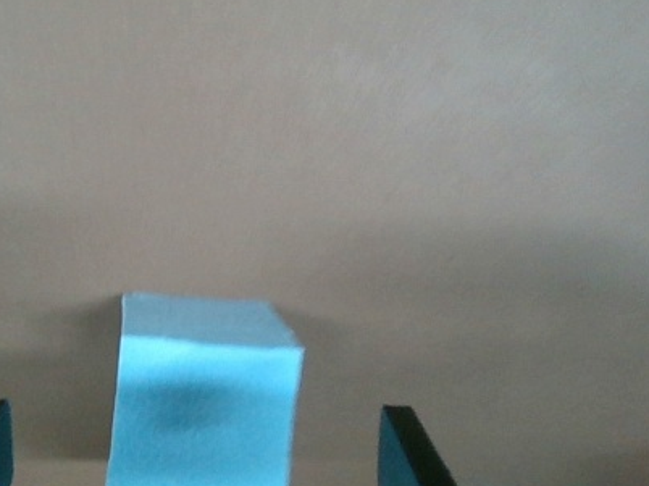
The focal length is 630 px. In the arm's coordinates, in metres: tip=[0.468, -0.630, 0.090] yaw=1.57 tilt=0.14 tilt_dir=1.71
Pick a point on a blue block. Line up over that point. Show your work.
Blue block: at (210, 368)
Where the gripper would land: (192, 416)
Gap right in the image ≈ 0.006 m
Gap up in the image ≈ 0.014 m
Image right, in the arm's axes = (cos(yaw), sin(yaw)) = (cos(1.57), sin(1.57)) = (0.001, 1.000)
Image up, in the arm's axes = (-sin(yaw), cos(yaw)) = (-1.000, 0.001)
Move = gap right × image right + gap up × image up = 0.006 × (0.001, 1.000) + 0.014 × (-1.000, 0.001) = (-0.014, 0.006) m
Goal = tip + move = (0.468, -0.630) + (-0.014, 0.006) = (0.454, -0.624) m
Length of the move = √((-0.014)² + 0.006²) = 0.015 m
Lined up already (within 0.02 m)? 0.015 < 0.02, so yes
